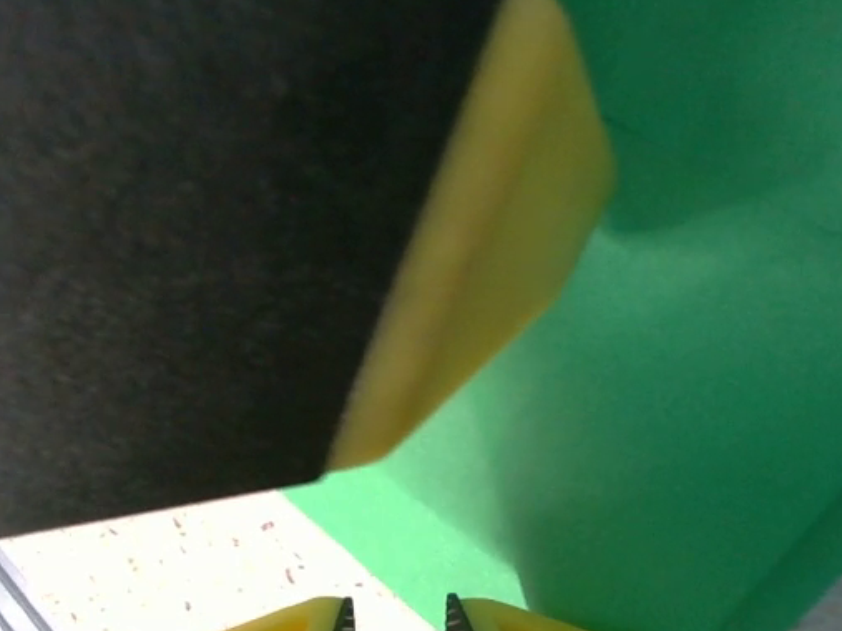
does the gripper's pointing line pass within 0.026 m of the green sheet located at <671, 464>
Answer:
no
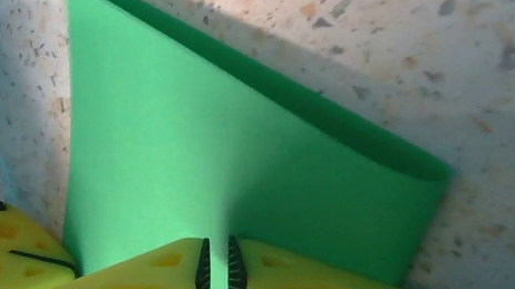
does the gripper's pointing line pass within 0.051 m of the green sheet located at <196, 142>
Answer:
yes
